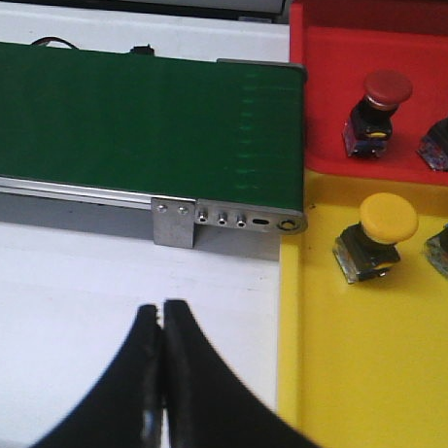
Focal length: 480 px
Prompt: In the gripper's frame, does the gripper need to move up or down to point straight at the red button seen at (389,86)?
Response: Up.

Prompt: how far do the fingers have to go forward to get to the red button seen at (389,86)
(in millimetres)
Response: About 300 millimetres.

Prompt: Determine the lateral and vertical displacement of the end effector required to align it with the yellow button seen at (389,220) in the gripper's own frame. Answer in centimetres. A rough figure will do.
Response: Right by 15 centimetres and down by 5 centimetres.

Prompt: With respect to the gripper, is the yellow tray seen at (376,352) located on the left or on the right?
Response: Right.

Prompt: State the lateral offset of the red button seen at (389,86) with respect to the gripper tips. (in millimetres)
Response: Right by 180 millimetres.

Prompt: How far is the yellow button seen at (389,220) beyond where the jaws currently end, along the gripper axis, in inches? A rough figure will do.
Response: About 8 inches.

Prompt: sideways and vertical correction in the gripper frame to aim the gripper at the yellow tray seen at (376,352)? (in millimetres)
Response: Right by 153 millimetres and down by 148 millimetres.

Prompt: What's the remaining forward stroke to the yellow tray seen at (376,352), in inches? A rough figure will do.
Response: About 8 inches.

